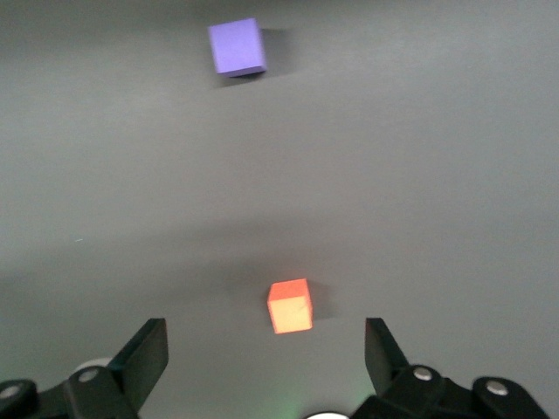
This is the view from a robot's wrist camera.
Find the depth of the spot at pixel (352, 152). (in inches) 20.9
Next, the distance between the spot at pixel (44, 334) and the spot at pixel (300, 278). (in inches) 21.0
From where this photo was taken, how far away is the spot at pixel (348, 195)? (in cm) 55.0
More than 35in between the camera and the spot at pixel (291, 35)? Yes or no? No
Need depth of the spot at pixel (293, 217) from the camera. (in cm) 56.8
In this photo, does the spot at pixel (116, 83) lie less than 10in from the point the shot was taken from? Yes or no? No
